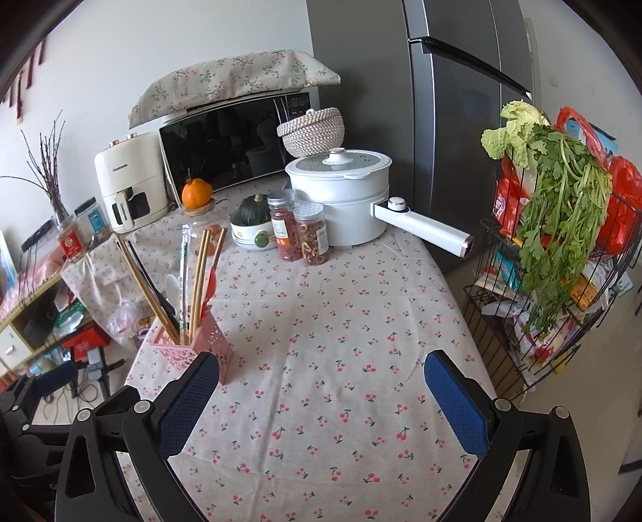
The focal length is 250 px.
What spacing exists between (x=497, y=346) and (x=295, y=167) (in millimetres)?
595

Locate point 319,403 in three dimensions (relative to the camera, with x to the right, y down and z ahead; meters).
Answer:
(-0.005, 0.155, 0.291)

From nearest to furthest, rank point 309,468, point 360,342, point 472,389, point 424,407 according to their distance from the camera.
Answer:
point 472,389, point 309,468, point 424,407, point 360,342

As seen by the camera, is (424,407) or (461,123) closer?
(424,407)

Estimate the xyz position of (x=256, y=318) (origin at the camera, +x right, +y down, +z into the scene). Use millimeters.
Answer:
(-117, 62, 420)

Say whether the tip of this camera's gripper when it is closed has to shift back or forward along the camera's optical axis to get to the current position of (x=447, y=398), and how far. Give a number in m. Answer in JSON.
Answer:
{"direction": "back", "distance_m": 0.046}

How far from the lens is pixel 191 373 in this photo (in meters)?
0.086

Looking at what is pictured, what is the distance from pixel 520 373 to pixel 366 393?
342 mm

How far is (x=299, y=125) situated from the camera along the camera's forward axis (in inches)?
18.90

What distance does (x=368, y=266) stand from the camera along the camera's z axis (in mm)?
495

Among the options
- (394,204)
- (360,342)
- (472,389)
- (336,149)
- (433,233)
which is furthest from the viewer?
(336,149)

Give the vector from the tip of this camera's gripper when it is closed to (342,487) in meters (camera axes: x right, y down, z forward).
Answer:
(0.020, 0.185, 0.070)

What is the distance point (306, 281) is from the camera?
480 mm

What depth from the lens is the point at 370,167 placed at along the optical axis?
1.433 ft

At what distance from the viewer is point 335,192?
44.9 centimetres

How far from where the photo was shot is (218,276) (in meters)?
0.517

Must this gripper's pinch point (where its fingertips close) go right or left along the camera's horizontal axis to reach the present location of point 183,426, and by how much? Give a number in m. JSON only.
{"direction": "left", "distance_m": 0.053}

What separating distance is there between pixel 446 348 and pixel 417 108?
1.883 feet

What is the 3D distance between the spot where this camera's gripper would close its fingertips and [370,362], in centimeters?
22.5

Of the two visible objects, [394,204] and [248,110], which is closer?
[394,204]

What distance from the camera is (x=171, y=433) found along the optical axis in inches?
2.42

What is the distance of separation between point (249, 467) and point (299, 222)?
1.334ft

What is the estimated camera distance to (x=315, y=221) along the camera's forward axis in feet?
1.480

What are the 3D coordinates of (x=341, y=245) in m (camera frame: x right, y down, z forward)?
(0.040, -0.080, 0.533)

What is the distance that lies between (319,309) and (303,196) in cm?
23.2

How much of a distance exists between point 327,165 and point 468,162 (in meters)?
0.473

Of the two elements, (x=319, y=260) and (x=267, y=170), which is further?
(x=267, y=170)
